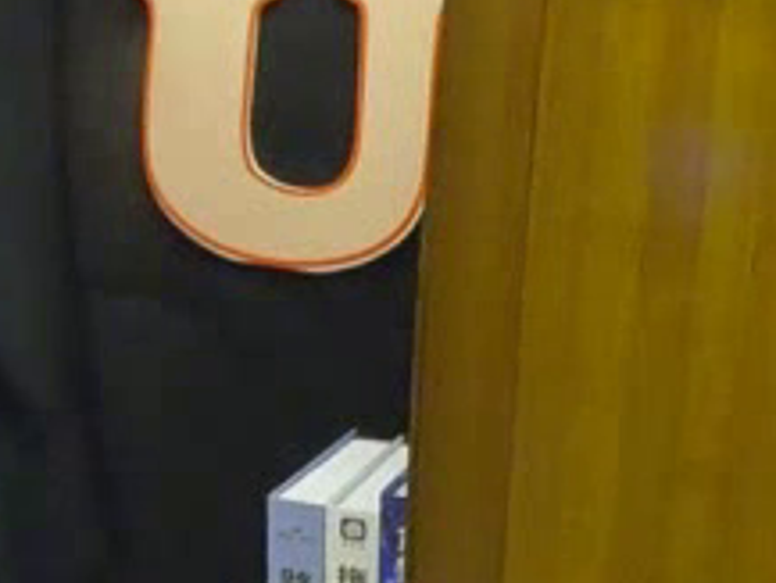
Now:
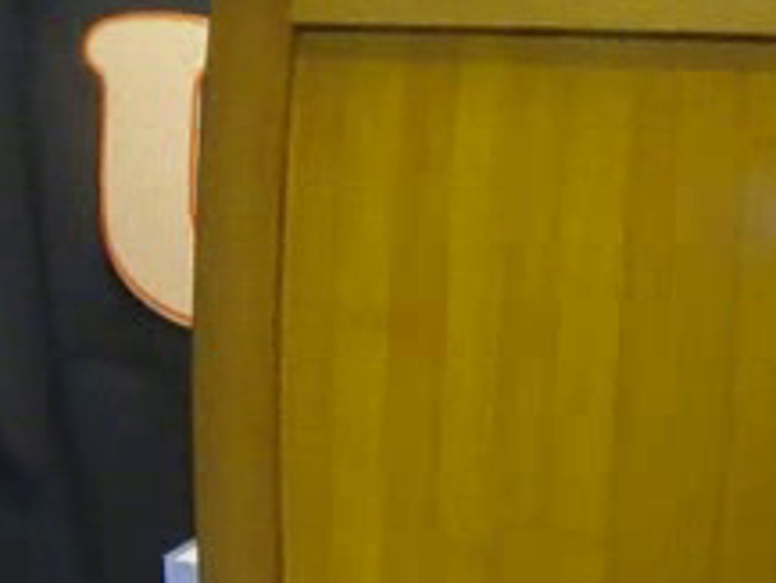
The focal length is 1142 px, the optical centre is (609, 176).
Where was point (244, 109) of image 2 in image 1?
[499, 20]
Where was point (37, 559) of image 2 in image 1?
[47, 504]
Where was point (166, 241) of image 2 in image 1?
[205, 173]
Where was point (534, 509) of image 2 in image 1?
[775, 426]
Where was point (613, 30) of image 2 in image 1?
out of view
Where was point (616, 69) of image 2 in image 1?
out of view
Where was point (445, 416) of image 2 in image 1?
[693, 334]
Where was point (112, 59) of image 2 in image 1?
out of view
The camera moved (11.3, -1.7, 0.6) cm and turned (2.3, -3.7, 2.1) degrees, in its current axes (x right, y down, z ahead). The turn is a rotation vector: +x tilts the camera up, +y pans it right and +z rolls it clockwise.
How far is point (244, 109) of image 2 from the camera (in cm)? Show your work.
In image 1: (499, 20)
Lens distortion: too large to triangulate
Depth ≈ 38.9 cm
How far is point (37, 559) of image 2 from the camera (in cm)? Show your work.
In image 1: (47, 504)
Lens distortion: too large to triangulate
Depth ≈ 102.9 cm
